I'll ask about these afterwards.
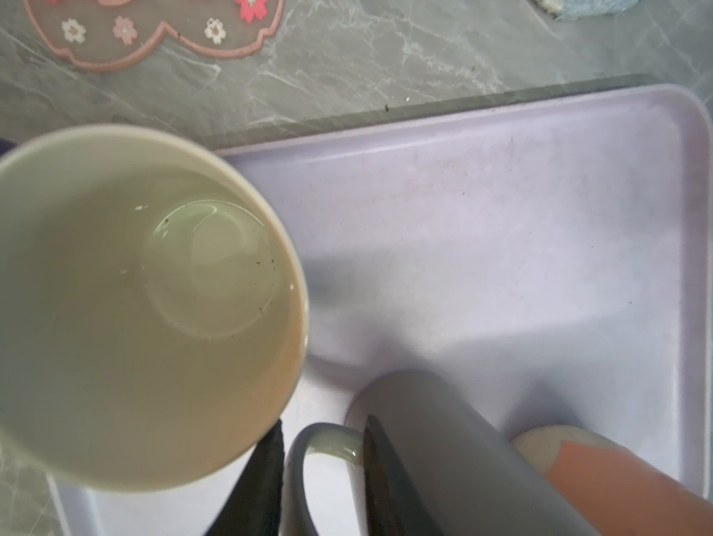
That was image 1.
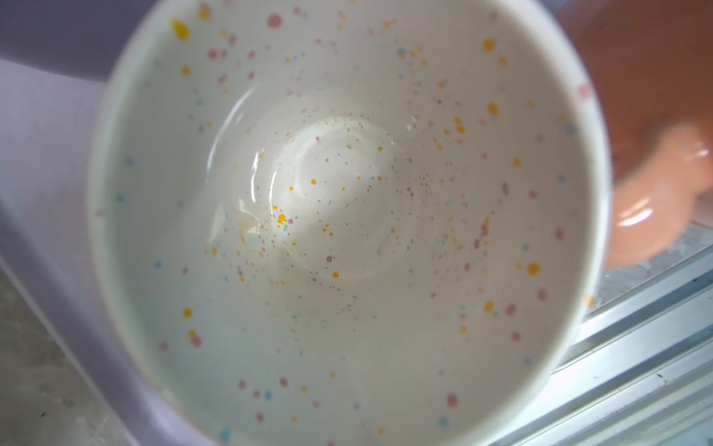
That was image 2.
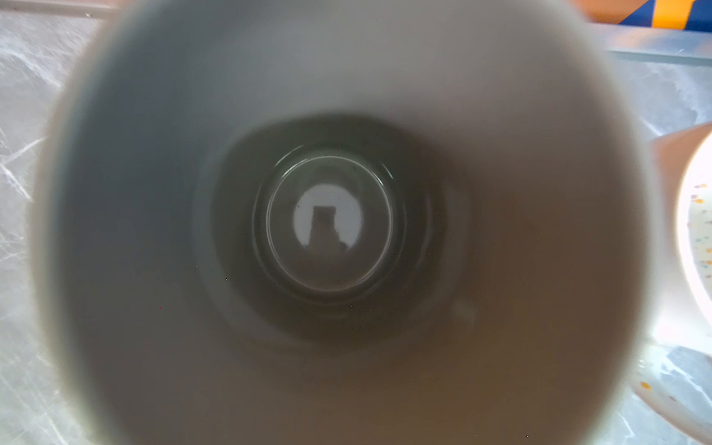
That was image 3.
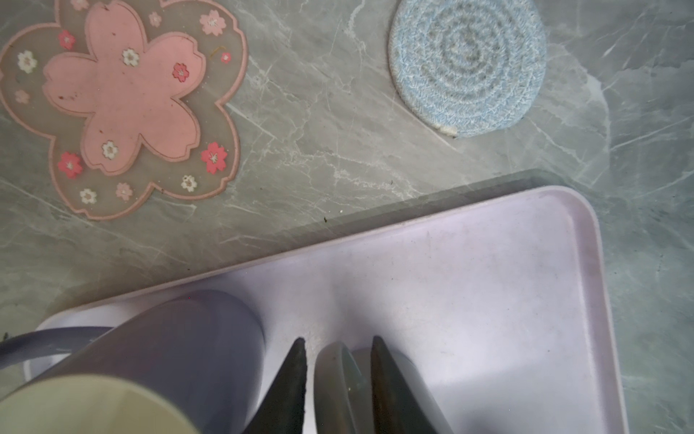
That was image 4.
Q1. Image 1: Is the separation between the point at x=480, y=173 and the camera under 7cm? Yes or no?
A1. No.

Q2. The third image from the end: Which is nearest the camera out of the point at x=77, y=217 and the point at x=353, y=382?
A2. The point at x=353, y=382.

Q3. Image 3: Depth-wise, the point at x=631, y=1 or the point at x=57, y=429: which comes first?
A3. The point at x=57, y=429.

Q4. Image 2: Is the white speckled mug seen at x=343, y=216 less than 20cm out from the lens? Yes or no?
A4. Yes.

